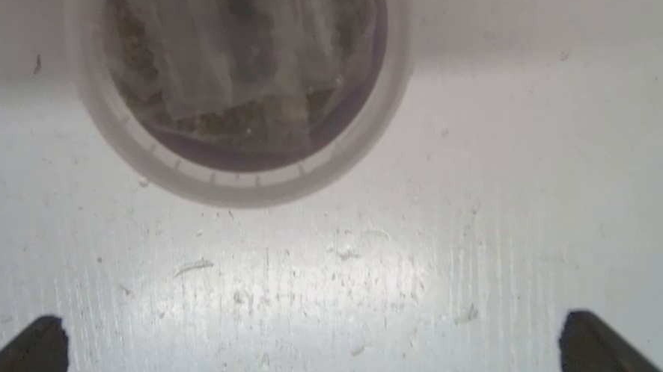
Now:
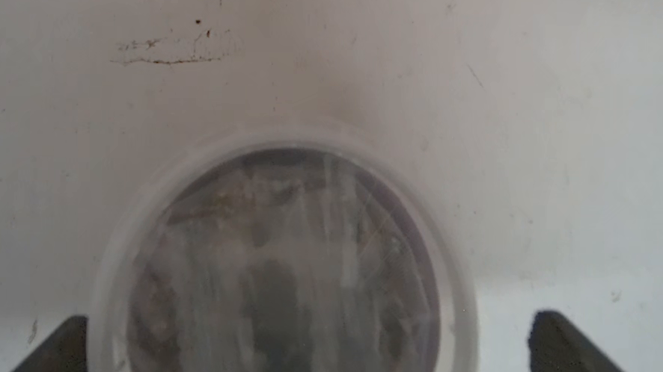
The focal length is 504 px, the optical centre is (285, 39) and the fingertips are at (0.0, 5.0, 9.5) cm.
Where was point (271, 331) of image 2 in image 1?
[236, 37]
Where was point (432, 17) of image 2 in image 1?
out of view
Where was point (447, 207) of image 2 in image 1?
out of view
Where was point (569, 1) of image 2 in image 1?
out of view
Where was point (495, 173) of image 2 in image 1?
out of view
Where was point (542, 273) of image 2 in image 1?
[504, 34]
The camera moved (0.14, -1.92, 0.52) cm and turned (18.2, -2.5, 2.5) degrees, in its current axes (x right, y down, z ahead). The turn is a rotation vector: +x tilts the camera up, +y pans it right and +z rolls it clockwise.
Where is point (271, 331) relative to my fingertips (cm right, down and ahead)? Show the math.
In image 1: (236, 37)
Lens distortion: small, but non-square pixels can throw off triangulation
Depth by eye ≈ 9.8 cm
Right of the camera ≈ -0.3 cm
Down from the camera ≈ 5.3 cm
From the fingertips = (right, down, depth) - fingertips = (-0.3, 5.3, 9.8) - (0.0, 5.0, 9.5) = (-0.3, 0.3, 0.3) cm
Between the fingers? yes
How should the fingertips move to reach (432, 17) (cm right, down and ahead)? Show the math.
In image 1: out of view, so can't triangulate
Depth by eye ≈ 15.9 cm
Right of the camera = (x - centre x) · depth / focal length = (432 - 285) · 15.9 / 504 = 4.6 cm
Down from the camera = (y - centre y) · depth / focal length = (17 - 39) · 15.9 / 504 = -0.7 cm
From the fingertips = (right, down, depth) - fingertips = (4.6, -0.7, 15.9) - (0.0, 5.0, 9.5) = (4.6, -5.7, 6.4) cm
Between the fingers? no
